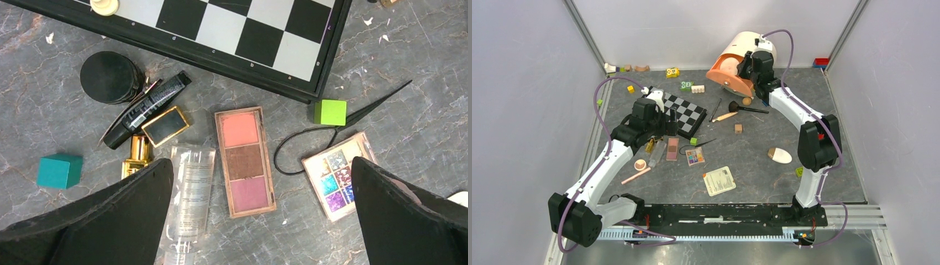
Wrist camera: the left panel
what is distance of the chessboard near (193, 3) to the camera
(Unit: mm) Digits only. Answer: 269
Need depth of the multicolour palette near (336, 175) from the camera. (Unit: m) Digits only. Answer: 0.311
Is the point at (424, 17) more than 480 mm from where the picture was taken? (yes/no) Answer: No
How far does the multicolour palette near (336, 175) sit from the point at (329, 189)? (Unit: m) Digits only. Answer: 0.015
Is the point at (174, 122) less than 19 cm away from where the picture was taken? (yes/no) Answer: No
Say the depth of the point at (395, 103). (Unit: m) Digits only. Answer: 0.316
